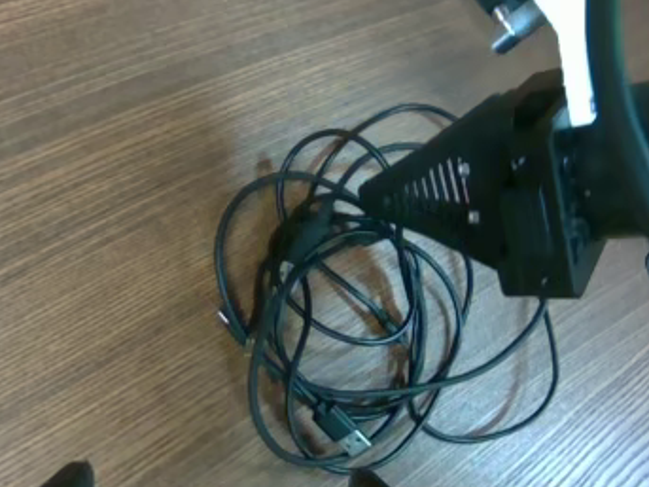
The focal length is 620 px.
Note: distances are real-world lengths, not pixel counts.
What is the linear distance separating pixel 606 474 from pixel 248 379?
26.2cm

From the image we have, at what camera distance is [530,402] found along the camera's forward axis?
0.391 metres

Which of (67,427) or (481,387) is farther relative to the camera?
(481,387)

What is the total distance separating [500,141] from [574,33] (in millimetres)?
41

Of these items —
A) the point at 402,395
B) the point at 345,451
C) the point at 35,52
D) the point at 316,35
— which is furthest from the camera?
the point at 316,35

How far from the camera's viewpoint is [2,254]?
24.6 centimetres

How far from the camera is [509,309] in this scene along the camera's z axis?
396 millimetres

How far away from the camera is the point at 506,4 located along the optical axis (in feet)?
0.753

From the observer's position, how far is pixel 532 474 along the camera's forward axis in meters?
0.382

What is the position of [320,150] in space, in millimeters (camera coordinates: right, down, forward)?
(-3, -50, 343)

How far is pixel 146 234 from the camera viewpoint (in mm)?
282

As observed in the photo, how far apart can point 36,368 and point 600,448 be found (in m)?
0.352

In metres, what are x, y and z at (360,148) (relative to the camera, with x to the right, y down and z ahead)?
(0.019, -0.053, 0.358)

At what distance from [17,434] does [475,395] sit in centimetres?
25.2

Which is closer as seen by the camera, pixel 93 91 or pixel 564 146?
pixel 564 146

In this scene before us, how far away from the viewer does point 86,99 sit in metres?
0.278

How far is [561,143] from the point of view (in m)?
0.223

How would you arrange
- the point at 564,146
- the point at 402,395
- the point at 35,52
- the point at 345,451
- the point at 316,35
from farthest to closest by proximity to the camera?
the point at 316,35 → the point at 402,395 → the point at 345,451 → the point at 35,52 → the point at 564,146

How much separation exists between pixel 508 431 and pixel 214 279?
0.194 meters

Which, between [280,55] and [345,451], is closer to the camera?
[345,451]

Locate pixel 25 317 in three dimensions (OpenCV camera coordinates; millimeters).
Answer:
(-128, 31, 246)

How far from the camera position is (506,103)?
0.812 feet

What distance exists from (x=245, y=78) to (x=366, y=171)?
0.280 feet
